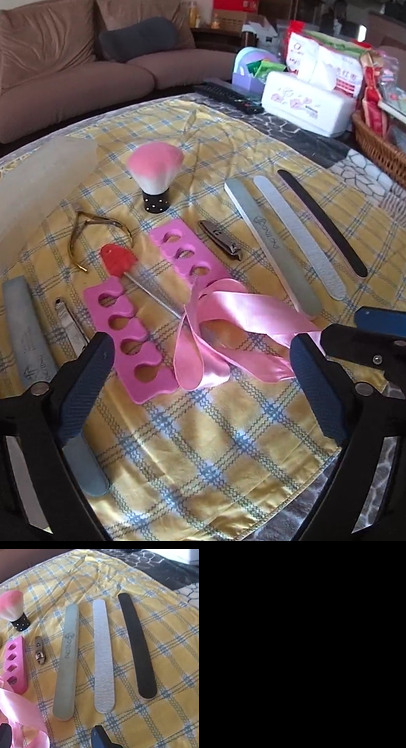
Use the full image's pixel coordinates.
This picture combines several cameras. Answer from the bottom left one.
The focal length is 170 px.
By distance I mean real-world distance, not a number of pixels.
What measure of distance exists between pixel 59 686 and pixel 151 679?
0.094m

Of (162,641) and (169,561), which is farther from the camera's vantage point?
(169,561)

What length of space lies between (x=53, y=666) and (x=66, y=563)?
318mm

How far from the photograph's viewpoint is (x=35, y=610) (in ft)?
0.935

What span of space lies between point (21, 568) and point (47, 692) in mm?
895

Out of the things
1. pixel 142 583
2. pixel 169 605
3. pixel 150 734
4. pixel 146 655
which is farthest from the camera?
pixel 142 583

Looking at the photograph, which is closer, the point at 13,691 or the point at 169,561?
the point at 13,691

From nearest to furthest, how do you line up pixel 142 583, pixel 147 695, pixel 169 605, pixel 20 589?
1. pixel 147 695
2. pixel 169 605
3. pixel 142 583
4. pixel 20 589

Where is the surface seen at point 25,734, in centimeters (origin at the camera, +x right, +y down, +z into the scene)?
(-7.0, 8.4, 14.1)

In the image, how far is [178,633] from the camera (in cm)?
19.7

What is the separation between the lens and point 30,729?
0.144 meters

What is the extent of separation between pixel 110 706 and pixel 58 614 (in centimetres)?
16.9

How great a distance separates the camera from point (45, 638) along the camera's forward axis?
0.757ft

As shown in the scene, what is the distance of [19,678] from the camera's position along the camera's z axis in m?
0.179

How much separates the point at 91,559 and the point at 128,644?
291 millimetres

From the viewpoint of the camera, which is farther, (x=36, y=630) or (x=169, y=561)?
(x=169, y=561)

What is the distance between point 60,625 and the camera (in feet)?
0.797

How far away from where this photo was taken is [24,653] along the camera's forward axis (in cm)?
20.7

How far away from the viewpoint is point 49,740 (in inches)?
4.92

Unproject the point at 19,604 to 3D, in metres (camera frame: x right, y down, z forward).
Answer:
(-0.109, -0.068, 0.222)

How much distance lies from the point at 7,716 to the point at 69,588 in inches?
9.86

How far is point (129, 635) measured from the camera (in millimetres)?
205

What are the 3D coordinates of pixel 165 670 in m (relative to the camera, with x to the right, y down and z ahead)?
(0.069, 0.019, 0.169)
